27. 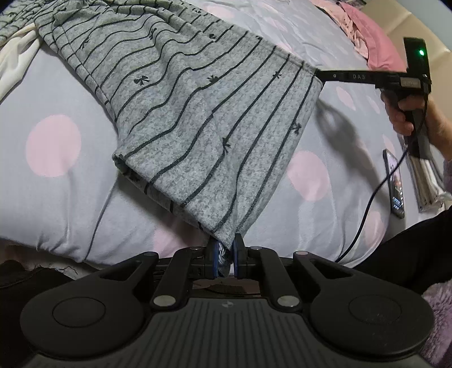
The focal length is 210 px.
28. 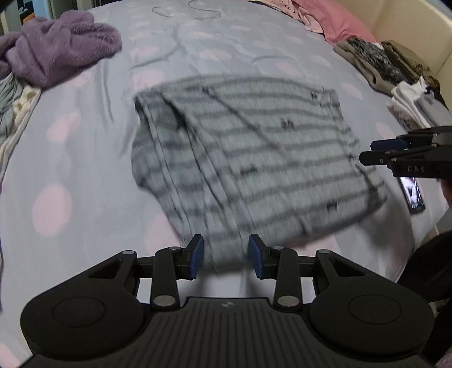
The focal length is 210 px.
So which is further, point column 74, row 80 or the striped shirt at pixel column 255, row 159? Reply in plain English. Point column 74, row 80, by depth.
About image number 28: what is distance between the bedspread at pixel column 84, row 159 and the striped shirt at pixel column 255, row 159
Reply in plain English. ~22 centimetres
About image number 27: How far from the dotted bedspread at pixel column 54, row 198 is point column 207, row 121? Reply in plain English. I'd say 16 centimetres.
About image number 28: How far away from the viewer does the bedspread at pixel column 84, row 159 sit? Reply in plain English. Depth: 24 centimetres.
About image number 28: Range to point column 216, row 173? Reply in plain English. About 20 centimetres.
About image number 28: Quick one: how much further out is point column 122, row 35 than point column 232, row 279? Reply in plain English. Depth difference is 25 centimetres.
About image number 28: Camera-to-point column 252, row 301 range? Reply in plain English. Around 6 centimetres.
